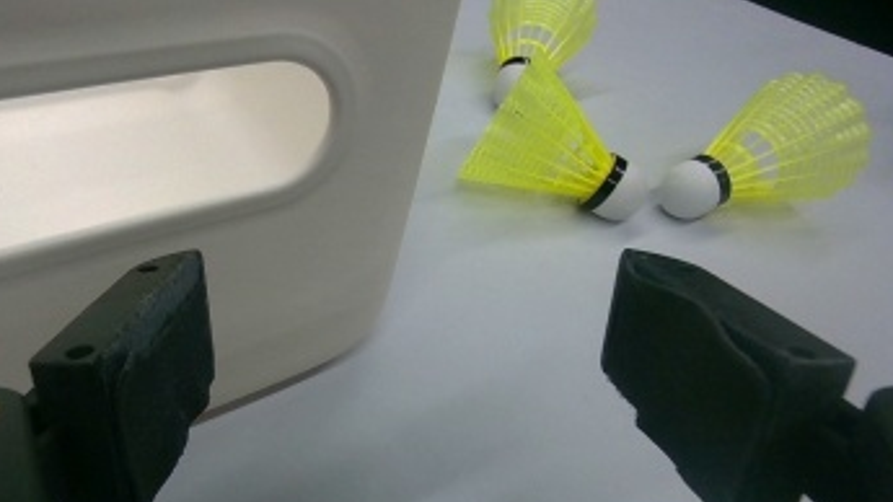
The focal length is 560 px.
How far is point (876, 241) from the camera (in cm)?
27.8
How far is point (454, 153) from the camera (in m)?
0.29
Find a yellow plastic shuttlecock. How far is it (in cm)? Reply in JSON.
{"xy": [788, 153], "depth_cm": 25.2}
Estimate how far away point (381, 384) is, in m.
0.19
